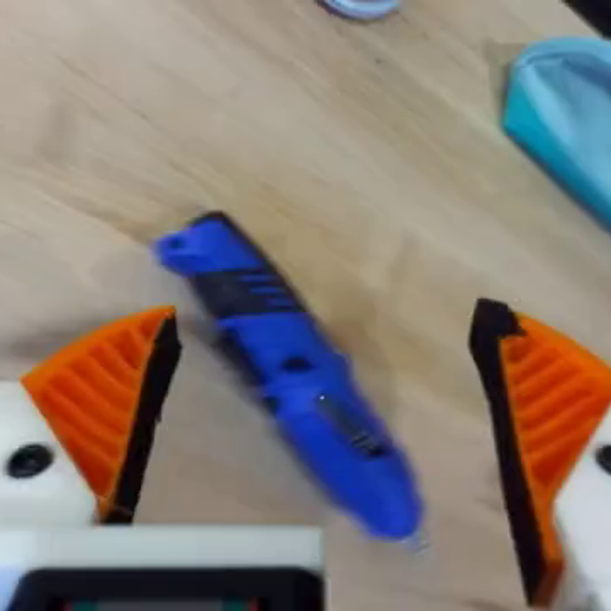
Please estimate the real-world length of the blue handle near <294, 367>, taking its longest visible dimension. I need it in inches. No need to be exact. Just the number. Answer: 8
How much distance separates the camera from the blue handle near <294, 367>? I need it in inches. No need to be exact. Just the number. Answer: 12
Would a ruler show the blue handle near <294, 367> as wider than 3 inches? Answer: no
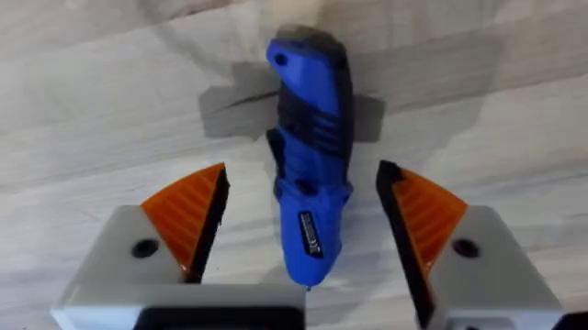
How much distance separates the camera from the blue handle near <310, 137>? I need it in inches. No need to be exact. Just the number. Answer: 8
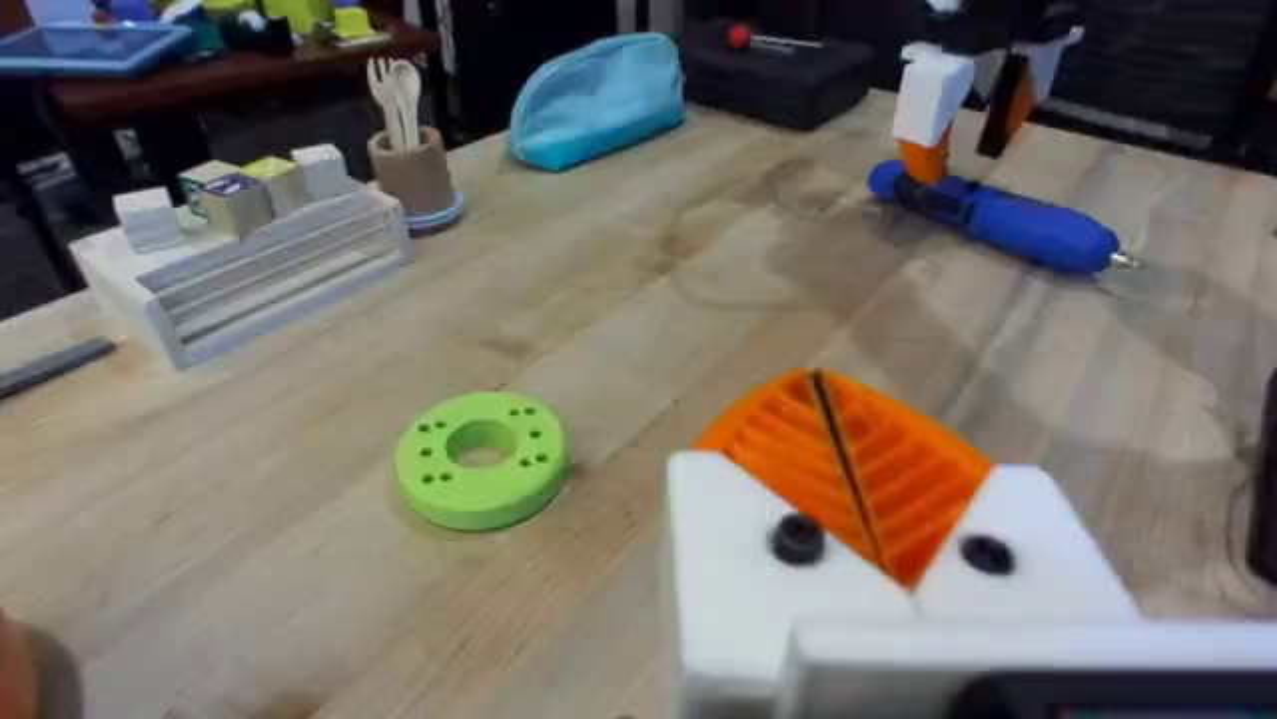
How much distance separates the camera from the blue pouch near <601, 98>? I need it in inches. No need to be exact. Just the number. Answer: 29
